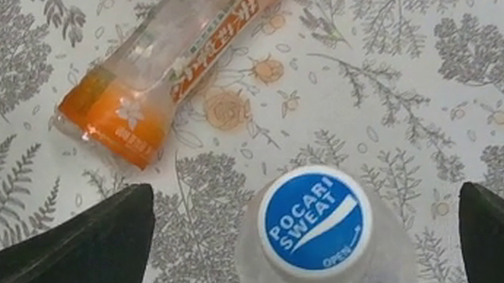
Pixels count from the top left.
For alignment with the orange bottle near (123, 104), is a rightward move of the end effector required?

no

Do you know how far the fingertips are from the blue-topped cap near (314, 213) (centimeters)?

about 0.7 centimetres

Estimate how much forward motion is left before the fingertips draw even with the orange bottle near (123, 104). In centimeters, please.

about 13.1 centimetres

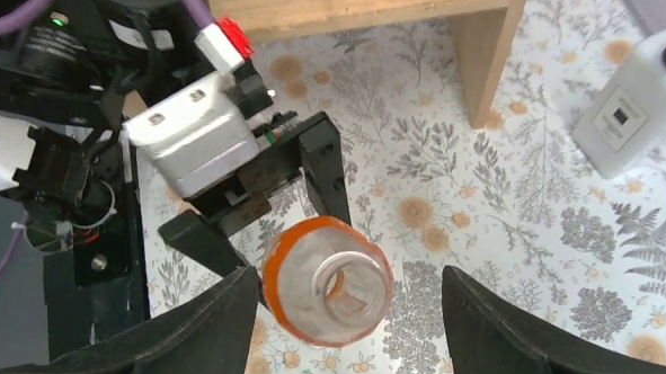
For alignment with the bottle near (662, 85), is a rightward move of the end effector required?

yes

Estimate how much forward motion is left before the fingertips draw even with the bottle near (662, 85). In centimeters, please.

about 26.2 centimetres

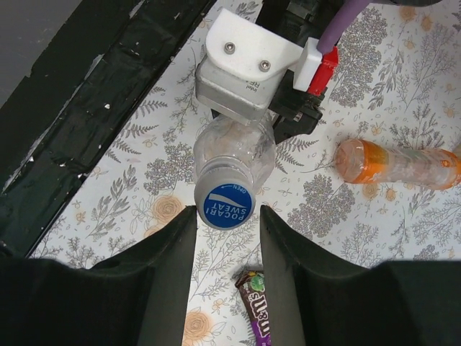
Estimate how much forward motion is left before the fingertips draw even with the bottle near (234, 153). In centimeters, please.

about 4.0 centimetres

